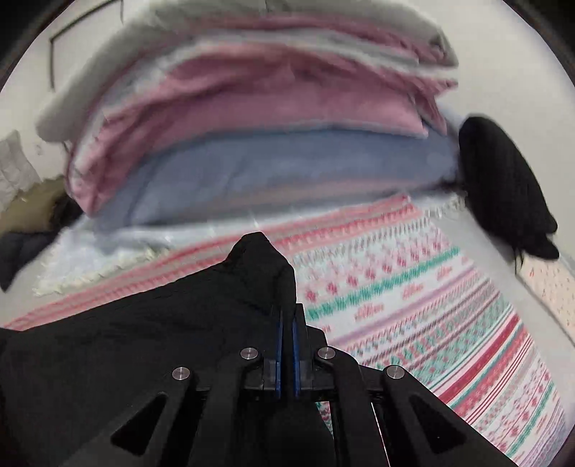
Find a patterned blanket and give the pixel.
Answer:
<431, 305>
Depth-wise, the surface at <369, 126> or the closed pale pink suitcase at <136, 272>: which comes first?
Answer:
Not in the image.
Q: distance between the surface at <187, 247> and the surface at <403, 267> (metres)? Round it.
Answer:
0.31
What is the depth value of the surface at <279, 68> (metres)? Round it.
Answer:
0.24
